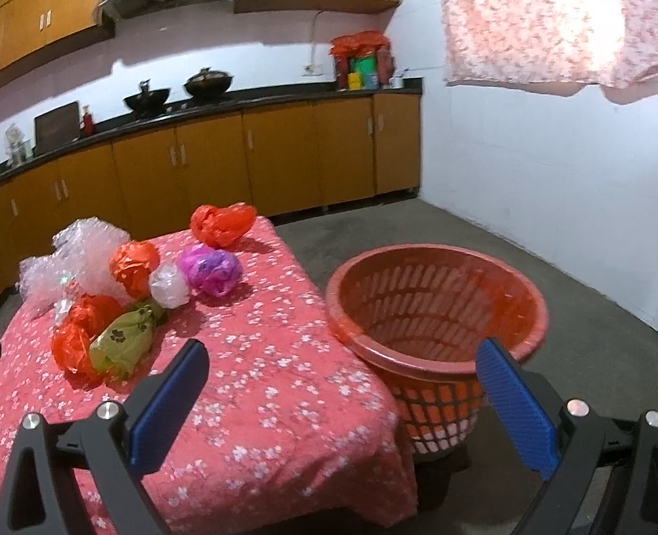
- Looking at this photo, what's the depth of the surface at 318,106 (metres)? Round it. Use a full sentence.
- The range from the camera to the surface at 318,106 is 1.7 metres.
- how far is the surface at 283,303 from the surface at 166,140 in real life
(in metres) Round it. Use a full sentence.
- The vector from the surface at 166,140 to the surface at 283,303 has a length of 1.5 metres.
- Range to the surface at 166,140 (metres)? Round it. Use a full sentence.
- From the lens, the surface at 166,140 is about 1.5 metres away.
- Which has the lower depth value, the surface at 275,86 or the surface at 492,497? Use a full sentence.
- Between the surface at 275,86 and the surface at 492,497, the one closer to the camera is the surface at 492,497.
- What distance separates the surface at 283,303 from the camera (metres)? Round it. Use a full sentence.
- The distance from the camera to the surface at 283,303 comes out to 0.4 metres.
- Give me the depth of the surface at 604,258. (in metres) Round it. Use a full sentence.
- The distance from the camera to the surface at 604,258 comes out to 1.0 metres.
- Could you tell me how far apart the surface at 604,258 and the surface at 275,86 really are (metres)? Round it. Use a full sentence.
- The direct distance between the surface at 604,258 and the surface at 275,86 works out to 2.3 metres.
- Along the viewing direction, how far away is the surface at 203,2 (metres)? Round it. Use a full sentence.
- The distance from the camera to the surface at 203,2 is 1.5 metres.
